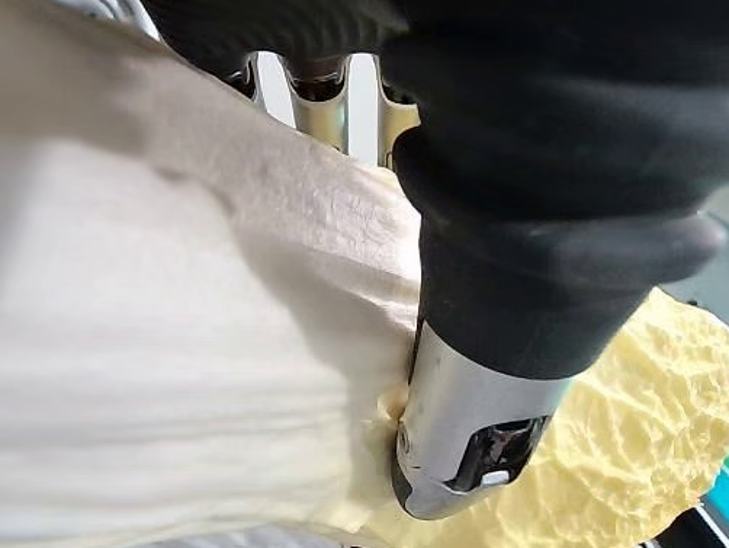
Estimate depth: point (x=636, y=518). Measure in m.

0.110 metres

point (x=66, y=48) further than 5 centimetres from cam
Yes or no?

yes

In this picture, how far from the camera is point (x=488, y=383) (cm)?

7.1 centimetres

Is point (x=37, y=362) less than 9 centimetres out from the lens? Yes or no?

yes

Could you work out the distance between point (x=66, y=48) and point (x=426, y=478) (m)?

0.102 metres

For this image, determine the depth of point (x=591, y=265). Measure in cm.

6.0 centimetres

